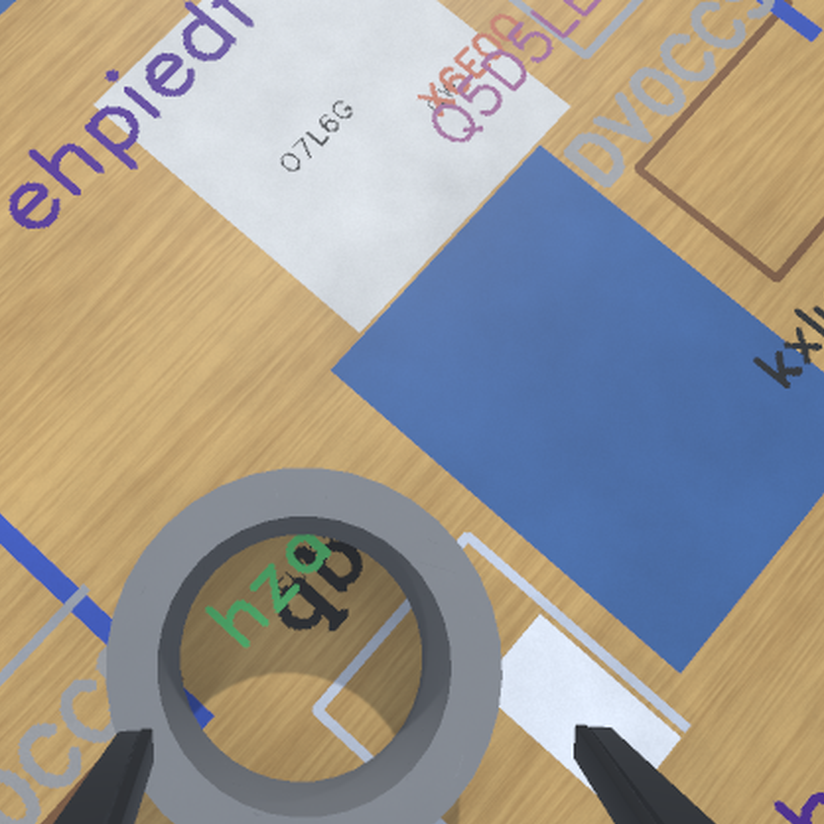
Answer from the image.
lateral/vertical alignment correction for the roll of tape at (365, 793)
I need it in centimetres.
Right by 0.9 centimeters; down by 6.3 centimeters
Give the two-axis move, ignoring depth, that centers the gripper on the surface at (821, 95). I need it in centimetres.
Right by 17.8 centimeters; up by 13.7 centimeters
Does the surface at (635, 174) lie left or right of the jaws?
Right
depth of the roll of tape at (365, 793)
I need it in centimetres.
Roughly 22.3 centimeters
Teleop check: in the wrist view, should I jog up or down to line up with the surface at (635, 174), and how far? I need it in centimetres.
Up by 10.9 centimeters
